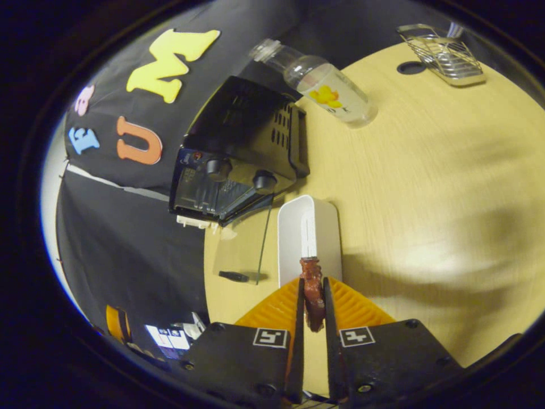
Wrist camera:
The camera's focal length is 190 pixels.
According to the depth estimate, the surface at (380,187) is 19 cm from the camera.
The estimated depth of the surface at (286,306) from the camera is 10 cm.
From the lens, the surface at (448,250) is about 10 cm away.
